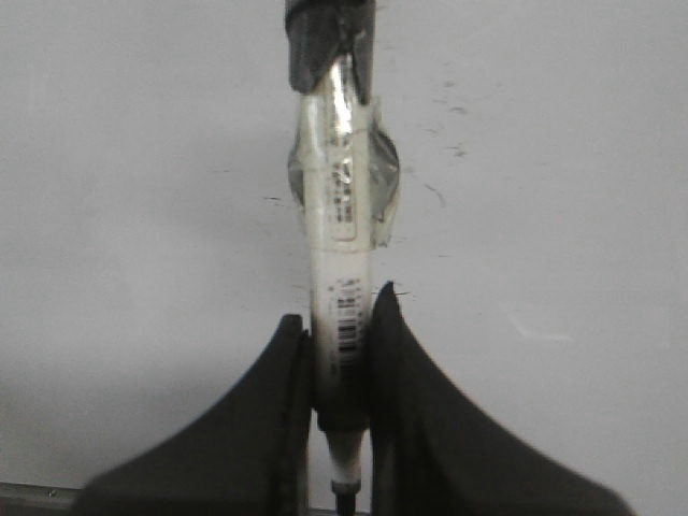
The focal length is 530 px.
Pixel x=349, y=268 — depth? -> 0.113 metres.
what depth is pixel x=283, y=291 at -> 0.265 metres.
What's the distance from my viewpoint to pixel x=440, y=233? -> 0.243 metres.
